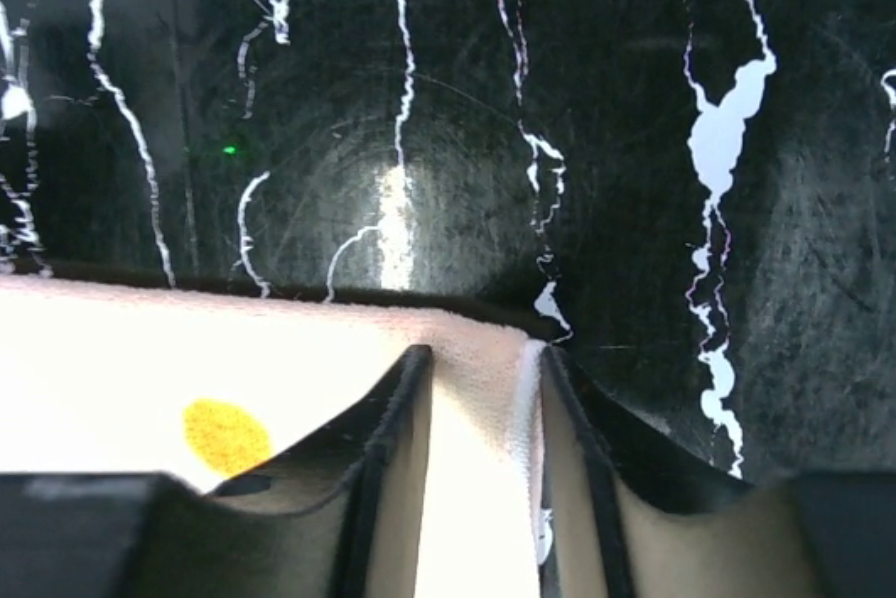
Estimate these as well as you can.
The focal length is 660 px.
[INFO] TCP approach offset of the towel near (75, 375): 1.1 centimeters.
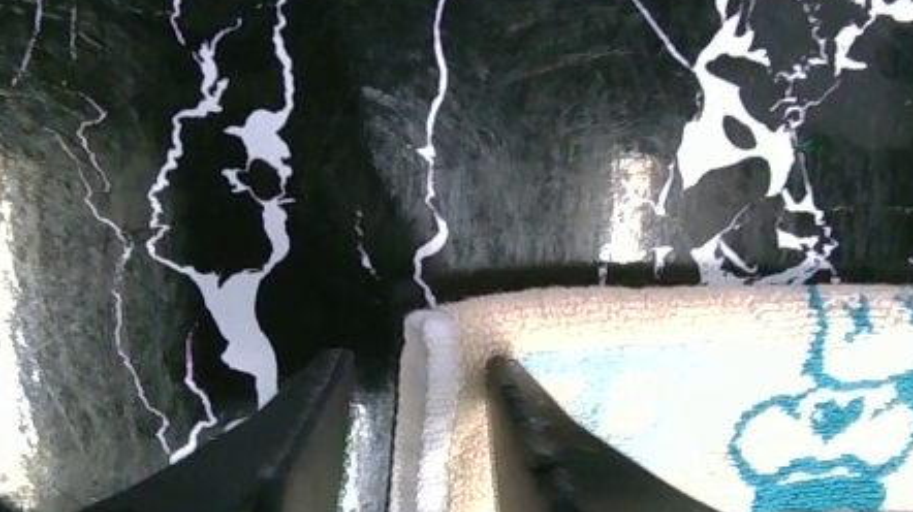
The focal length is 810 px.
[INFO] TCP approach offset of the towel near (781, 403): 1.0 centimeters.
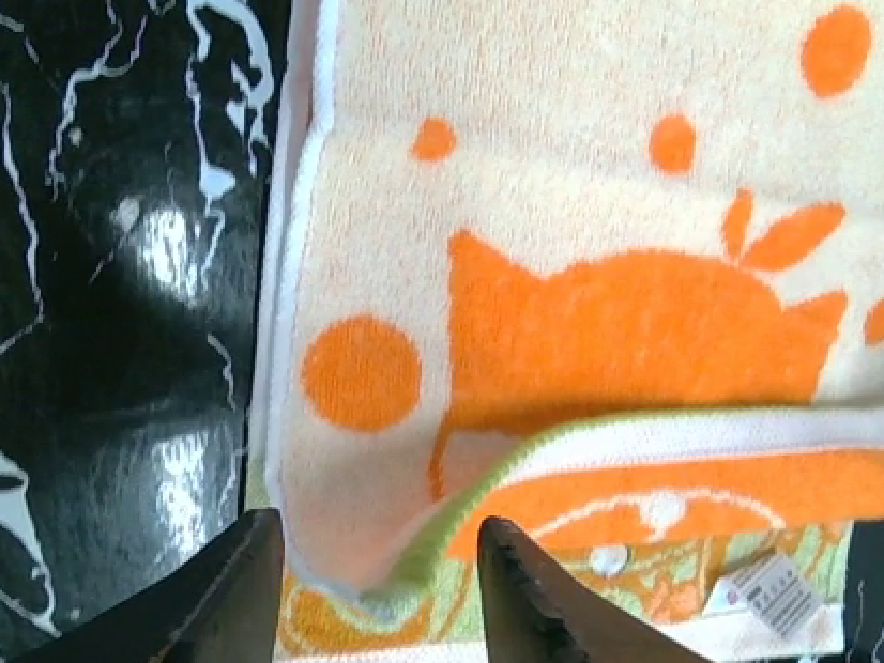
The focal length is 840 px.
[INFO] TCP approach offset of the towel near (651, 195): 11.7 centimeters.
